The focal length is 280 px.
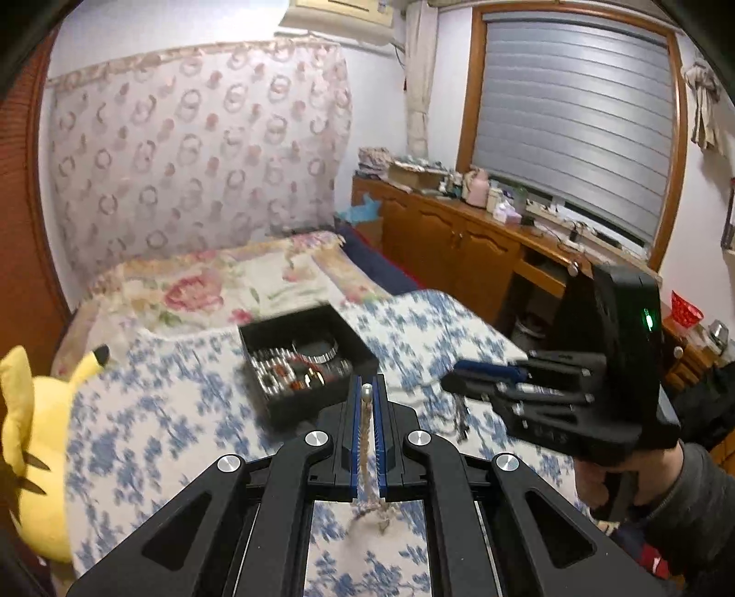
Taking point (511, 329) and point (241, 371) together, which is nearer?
point (241, 371)

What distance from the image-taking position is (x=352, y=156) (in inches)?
82.48

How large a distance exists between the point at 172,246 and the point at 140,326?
121.8 cm

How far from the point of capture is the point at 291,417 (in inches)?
10.76

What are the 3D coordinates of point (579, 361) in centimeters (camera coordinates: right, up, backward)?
(17.2, -4.0, -18.0)

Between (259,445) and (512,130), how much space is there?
6.827 feet

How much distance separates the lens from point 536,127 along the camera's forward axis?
1266 mm

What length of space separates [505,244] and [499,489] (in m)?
1.45

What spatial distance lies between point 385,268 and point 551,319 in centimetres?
111.7

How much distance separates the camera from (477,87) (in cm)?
143.4

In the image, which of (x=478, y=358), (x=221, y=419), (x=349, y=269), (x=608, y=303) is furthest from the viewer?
(x=349, y=269)

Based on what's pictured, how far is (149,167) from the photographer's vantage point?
1.26 meters

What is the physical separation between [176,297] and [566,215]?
2082 mm

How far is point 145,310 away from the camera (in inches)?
32.11

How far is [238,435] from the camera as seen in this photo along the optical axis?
0.857 feet

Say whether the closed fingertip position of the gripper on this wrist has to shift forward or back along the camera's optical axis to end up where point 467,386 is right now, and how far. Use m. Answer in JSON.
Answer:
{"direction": "forward", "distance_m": 0.055}

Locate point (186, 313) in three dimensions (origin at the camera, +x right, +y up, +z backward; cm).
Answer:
(-63.6, -0.2, -84.7)

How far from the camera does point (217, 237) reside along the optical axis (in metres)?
1.83

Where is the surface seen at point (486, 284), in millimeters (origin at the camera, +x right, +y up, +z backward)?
(649, 154, -1442)

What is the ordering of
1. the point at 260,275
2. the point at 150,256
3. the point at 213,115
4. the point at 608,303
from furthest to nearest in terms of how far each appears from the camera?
the point at 150,256 > the point at 213,115 > the point at 260,275 > the point at 608,303

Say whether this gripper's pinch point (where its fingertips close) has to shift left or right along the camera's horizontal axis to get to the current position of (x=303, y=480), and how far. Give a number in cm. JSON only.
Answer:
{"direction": "left", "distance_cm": 1.7}

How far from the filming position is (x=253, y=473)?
0.235 feet

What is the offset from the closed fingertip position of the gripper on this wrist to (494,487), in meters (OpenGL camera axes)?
(0.035, -0.014, 0.069)

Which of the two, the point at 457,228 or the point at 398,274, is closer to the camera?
the point at 398,274

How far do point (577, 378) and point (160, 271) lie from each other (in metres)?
1.43

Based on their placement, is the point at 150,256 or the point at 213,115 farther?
the point at 150,256

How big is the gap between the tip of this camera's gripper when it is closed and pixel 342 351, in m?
0.25
